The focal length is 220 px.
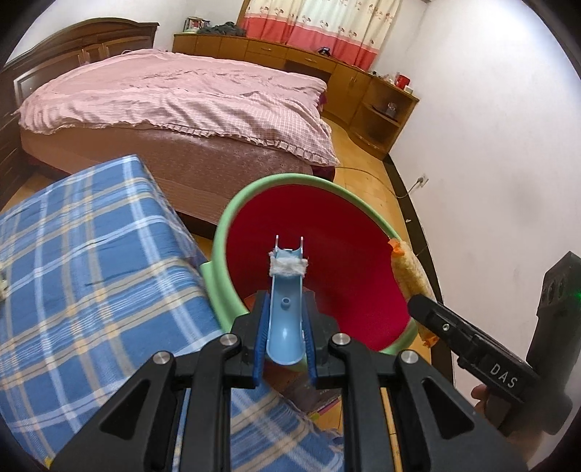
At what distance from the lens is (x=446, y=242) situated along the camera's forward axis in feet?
3.349

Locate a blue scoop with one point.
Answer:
(286, 309)

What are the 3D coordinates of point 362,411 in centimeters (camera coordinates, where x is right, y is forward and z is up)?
(2.0, 4.3, -4.5)

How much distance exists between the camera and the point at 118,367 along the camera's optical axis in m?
0.117

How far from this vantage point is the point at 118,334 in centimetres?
13.4

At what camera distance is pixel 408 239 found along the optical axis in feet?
4.423

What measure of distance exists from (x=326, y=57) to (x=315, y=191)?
2.765 metres

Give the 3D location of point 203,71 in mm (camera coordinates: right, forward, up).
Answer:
(-534, 1029, 1060)

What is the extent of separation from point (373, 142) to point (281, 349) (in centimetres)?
247.2

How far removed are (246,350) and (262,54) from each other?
3.086m

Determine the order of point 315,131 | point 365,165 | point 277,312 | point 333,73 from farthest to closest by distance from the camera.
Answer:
point 333,73, point 365,165, point 315,131, point 277,312

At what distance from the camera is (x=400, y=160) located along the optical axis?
5.757 ft

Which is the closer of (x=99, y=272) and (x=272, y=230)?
(x=99, y=272)

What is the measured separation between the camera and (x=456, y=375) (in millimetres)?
657

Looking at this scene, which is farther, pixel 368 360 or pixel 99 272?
pixel 99 272

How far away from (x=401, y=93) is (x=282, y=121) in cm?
195.6

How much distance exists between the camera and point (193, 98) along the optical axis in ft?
1.948

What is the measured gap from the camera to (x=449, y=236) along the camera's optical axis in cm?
100.6
